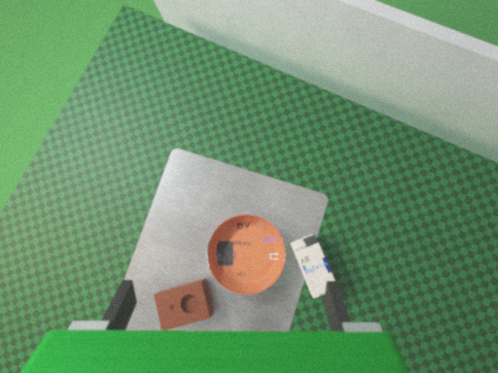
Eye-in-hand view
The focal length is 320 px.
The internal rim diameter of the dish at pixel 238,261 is 12.2 centimetres.
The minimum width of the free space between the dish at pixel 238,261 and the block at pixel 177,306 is 1.9 centimetres.
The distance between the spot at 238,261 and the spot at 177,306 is 11.6 centimetres.
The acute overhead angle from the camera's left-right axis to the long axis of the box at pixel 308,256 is 68 deg.
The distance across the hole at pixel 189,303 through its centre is 2.8 centimetres.
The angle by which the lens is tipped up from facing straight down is 10 deg.
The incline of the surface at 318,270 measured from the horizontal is 0 deg.
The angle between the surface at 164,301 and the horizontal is 0 deg.
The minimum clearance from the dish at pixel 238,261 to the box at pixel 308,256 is 1.1 centimetres.
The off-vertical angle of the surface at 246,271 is 90 deg.
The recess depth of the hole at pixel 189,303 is 0.9 centimetres.
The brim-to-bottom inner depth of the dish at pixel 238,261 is 2.6 centimetres.
